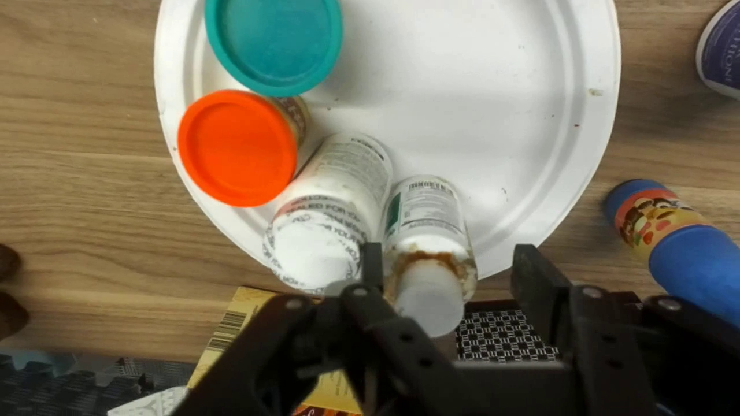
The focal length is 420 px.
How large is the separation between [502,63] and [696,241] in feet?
0.375

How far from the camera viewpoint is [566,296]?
124 millimetres

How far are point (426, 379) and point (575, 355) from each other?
36 mm

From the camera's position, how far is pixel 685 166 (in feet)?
0.736

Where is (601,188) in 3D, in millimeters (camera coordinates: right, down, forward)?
(127, -12, 234)

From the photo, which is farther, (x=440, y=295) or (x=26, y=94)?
(x=26, y=94)

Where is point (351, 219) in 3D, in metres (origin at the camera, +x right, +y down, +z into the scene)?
(-0.008, 0.003, 0.160)

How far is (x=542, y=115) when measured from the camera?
21.1 cm

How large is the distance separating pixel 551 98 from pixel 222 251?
211 mm

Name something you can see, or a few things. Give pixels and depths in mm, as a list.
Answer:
- narrow bottle (428, 231): 174 mm
- white plate (479, 116): 218 mm
- stout bottle (340, 194): 167 mm

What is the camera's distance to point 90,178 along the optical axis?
0.256m

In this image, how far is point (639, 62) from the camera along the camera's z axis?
0.202 metres

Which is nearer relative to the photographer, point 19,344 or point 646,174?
point 646,174

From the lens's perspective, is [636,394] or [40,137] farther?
[40,137]

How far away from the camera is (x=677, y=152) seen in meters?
0.221

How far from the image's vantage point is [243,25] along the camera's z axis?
15.8 cm

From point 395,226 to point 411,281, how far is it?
0.035 metres

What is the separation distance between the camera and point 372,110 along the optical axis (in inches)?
8.73
